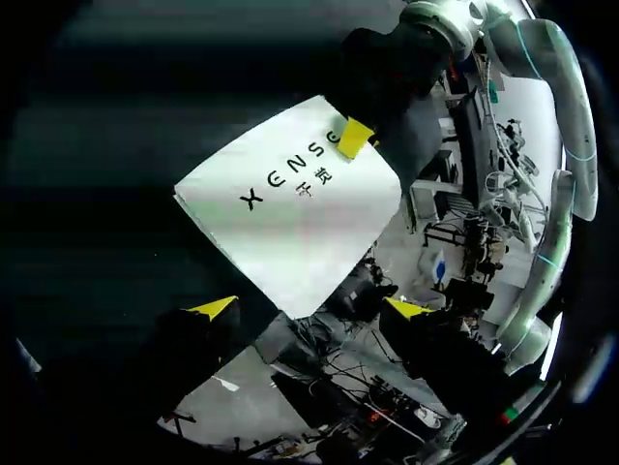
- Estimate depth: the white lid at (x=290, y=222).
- The camera is 17.1 cm from the white lid at (x=290, y=222).
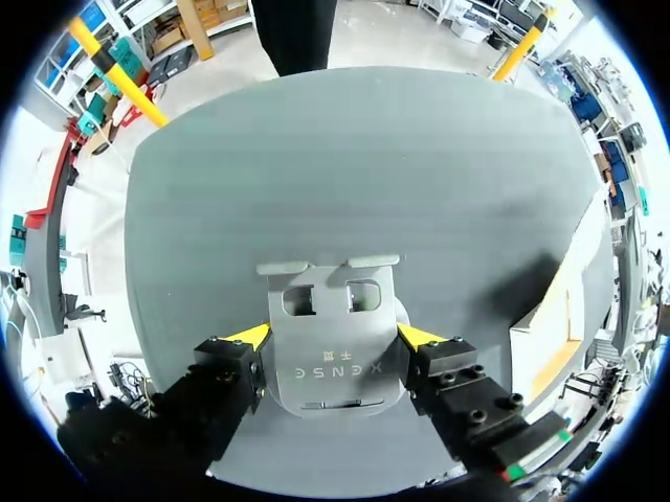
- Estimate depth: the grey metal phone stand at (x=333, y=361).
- The camera is 9.4 cm from the grey metal phone stand at (x=333, y=361).
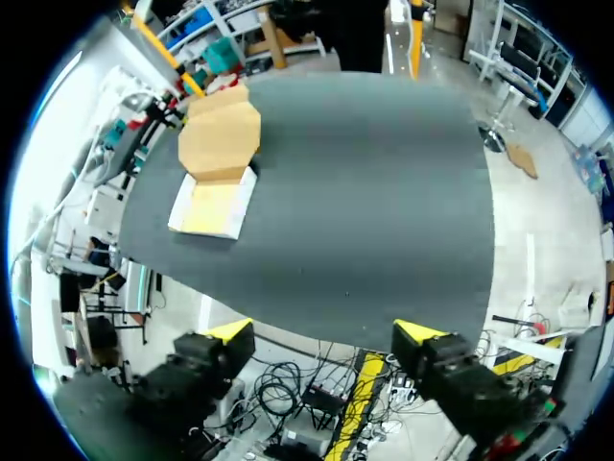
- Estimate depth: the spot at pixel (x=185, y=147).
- The camera is 36.8 cm from the spot at pixel (x=185, y=147).
